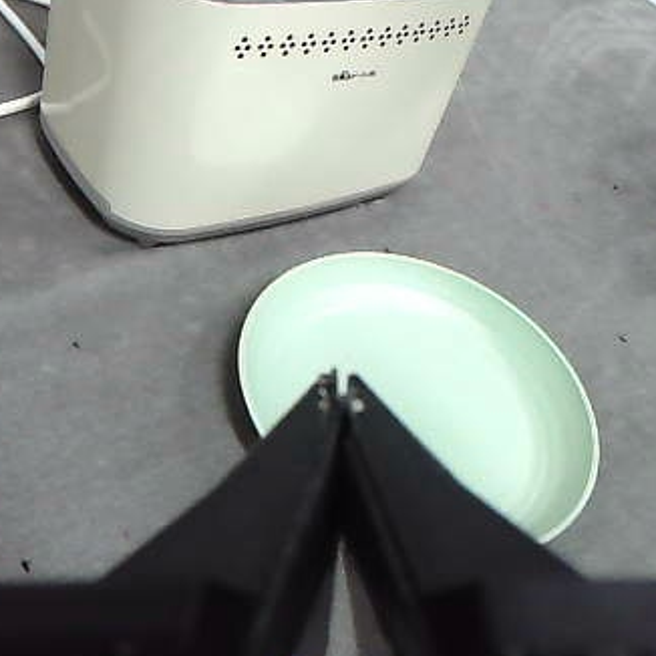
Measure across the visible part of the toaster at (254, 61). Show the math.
Real span ≈ 24.6 cm
Edges: (47, 36), (453, 85)
Apparent span = sqrt((453 - 47)^2 + (85 - 36)^2) = 409 px
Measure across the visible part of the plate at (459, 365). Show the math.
Real span ≈ 20.1 cm
Edges: (251, 310), (598, 445)
Apparent span = sqrt((598 - 251)^2 + (445 - 310)^2) = 372 px
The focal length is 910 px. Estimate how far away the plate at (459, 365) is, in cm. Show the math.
Distance = focal length * real span / apparent span = 910 * 20.1 / 372 = 49.2 cm
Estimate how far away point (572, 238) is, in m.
0.678
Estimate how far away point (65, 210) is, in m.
0.549
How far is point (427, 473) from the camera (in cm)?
9.8
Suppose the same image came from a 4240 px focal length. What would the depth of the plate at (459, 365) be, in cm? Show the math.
Distance = focal length * real span / apparent span = 4240 * 20.1 / 372 = 229.1 cm
